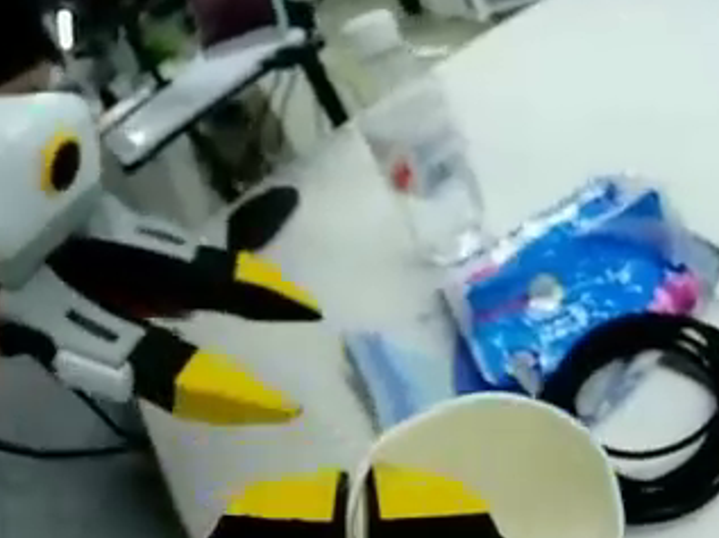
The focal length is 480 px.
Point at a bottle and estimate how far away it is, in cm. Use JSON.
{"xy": [411, 128], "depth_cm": 27.0}
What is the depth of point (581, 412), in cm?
19.6
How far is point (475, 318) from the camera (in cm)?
23.6
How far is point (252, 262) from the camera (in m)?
0.23
